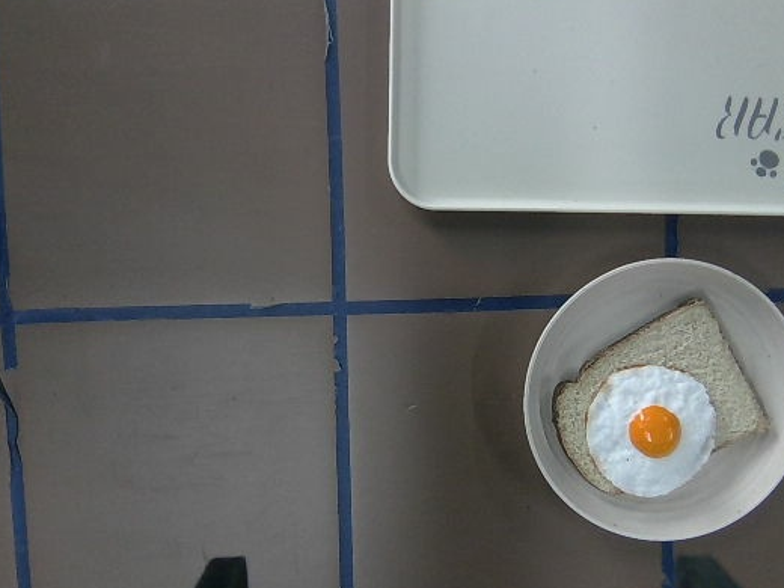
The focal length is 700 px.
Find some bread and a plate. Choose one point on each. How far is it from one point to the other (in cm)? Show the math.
Bread: pixel (683, 339), depth ≈ 48.8 cm
Plate: pixel (632, 294), depth ≈ 49.0 cm
Offset in the image plane ≈ 4.7 cm
Depth offset = 49.0 - 48.8 = 0.2 cm
Distance = √(offset in the image plane² + depth offset²) = √(4.7² + 0.2²) = 4.7 cm
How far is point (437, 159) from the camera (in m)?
0.49
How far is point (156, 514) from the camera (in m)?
0.51
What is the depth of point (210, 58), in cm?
48.9
